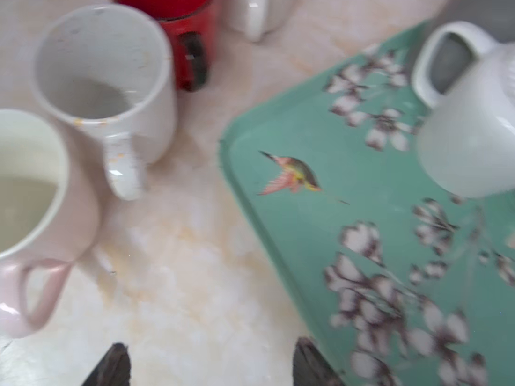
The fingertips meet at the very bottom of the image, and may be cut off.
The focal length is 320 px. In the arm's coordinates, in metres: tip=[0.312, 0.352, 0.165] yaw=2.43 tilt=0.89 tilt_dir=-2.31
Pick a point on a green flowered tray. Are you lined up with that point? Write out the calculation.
Green flowered tray: pixel (452, 310)
Spot straight below the gripper: (205, 346)
Offset right in the picture: about 0.193 m
Offset up in the picture: about 0.025 m
Picture right, in the arm's axes = (cos(yaw), sin(yaw)) = (cos(2.43), sin(2.43)) = (-0.757, 0.653)
Picture up, in the arm's axes = (-sin(yaw), cos(yaw)) = (-0.653, -0.757)
Move = offset right * picture right + offset up * picture up = 0.193 * (-0.757, 0.653) + 0.025 * (-0.653, -0.757) = (-0.162, 0.107) m
Goal = tip + move = (0.312, 0.352) + (-0.162, 0.107) = (0.150, 0.459) m
Length of the move = sqrt((-0.162)^2 + 0.107^2) = 0.194 m
Lined up (within 0.02 m)? 0.194 >= 0.02, so no
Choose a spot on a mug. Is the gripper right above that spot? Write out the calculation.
Mug: pixel (102, 68)
Spot straight below the gripper: (205, 346)
Offset right in the picture: about -0.089 m
Offset up in the picture: about 0.193 m
Picture right, in the arm's axes = (cos(yaw), sin(yaw)) = (cos(2.43), sin(2.43)) = (-0.757, 0.653)
Picture up, in the arm's axes = (-sin(yaw), cos(yaw)) = (-0.653, -0.757)
Move = offset right * picture right + offset up * picture up = -0.089 * (-0.757, 0.653) + 0.193 * (-0.653, -0.757) = (-0.059, -0.204) m
Goal = tip + move = (0.312, 0.352) + (-0.059, -0.204) = (0.253, 0.148) m
Length of the move = sqrt((-0.059)^2 + (-0.204)^2) = 0.212 m
Lined up (within 0.02 m)? 0.212 >= 0.02, so no
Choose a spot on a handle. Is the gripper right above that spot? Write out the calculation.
Handle: pixel (480, 41)
Spot straight below the gripper: (205, 346)
Offset right in the picture: about 0.205 m
Offset up in the picture: about 0.198 m
Picture right, in the arm's axes = (cos(yaw), sin(yaw)) = (cos(2.43), sin(2.43)) = (-0.757, 0.653)
Picture up, in the arm's axes = (-sin(yaw), cos(yaw)) = (-0.653, -0.757)
Move = offset right * picture right + offset up * picture up = 0.205 * (-0.757, 0.653) + 0.198 * (-0.653, -0.757) = (-0.284, -0.016) m
Goal = tip + move = (0.312, 0.352) + (-0.284, -0.016) = (0.028, 0.336) m
Length of the move = sqrt((-0.284)^2 + (-0.016)^2) = 0.284 m
Lined up (within 0.02 m)? 0.284 >= 0.02, so no
